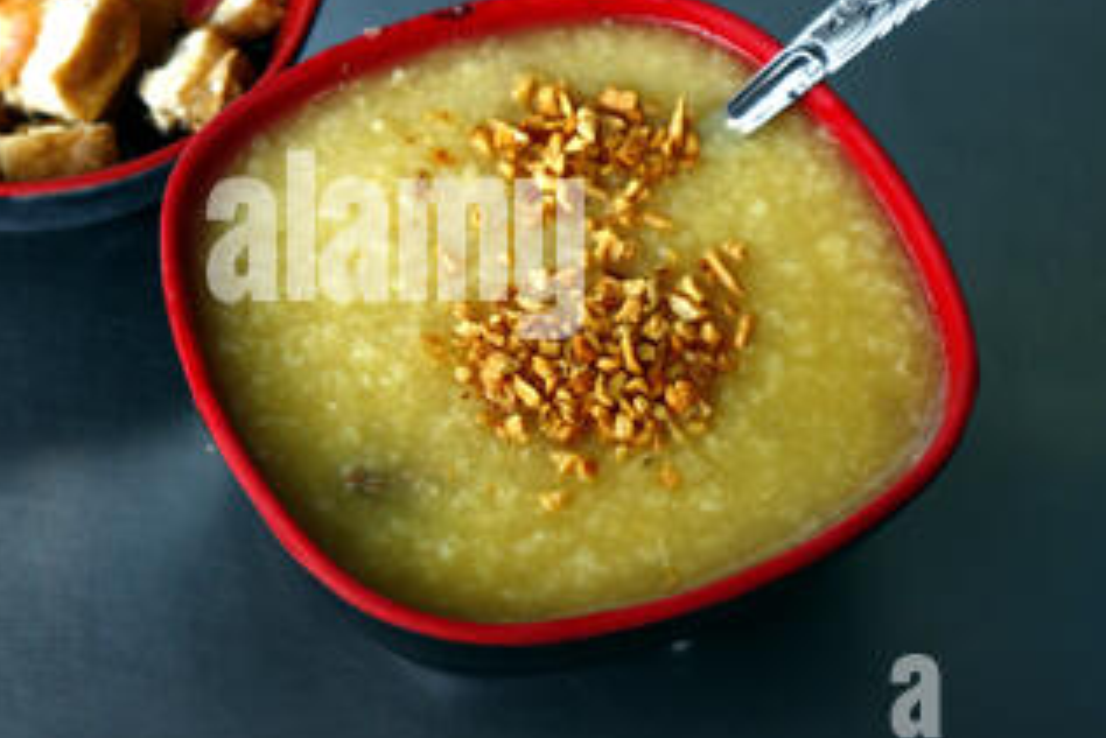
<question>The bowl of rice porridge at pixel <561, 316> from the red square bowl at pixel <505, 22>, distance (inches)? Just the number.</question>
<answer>2.5</answer>
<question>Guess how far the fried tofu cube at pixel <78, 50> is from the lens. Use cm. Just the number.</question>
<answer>43.7</answer>
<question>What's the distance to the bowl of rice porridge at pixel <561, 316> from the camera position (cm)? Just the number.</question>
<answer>40.6</answer>
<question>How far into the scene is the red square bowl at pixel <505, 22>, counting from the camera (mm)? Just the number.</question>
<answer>441</answer>
